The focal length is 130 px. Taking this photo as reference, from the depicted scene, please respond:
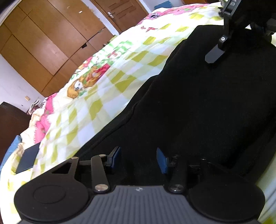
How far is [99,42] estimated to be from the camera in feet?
6.163

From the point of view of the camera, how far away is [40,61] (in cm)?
156.3

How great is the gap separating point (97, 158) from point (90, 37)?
92.78 inches

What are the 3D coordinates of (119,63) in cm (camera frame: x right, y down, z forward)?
(-8.6, -24.2, 51.3)

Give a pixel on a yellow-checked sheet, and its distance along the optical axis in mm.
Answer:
[103,103], 333 mm

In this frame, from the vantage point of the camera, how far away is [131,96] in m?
0.285

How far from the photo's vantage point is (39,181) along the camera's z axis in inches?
2.02

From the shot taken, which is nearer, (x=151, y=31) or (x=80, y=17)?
(x=151, y=31)

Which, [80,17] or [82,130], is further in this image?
[80,17]

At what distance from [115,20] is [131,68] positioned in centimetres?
273.0

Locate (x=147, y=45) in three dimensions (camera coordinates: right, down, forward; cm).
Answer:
(3.9, -32.5, 48.6)

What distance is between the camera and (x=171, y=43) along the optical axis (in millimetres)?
361

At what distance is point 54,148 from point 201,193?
1.562 ft

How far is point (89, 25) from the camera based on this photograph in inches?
64.24

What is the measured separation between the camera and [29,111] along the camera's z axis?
1148mm

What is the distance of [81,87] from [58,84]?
176.4 cm

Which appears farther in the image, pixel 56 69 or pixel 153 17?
pixel 56 69

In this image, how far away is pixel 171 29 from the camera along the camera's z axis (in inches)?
17.22
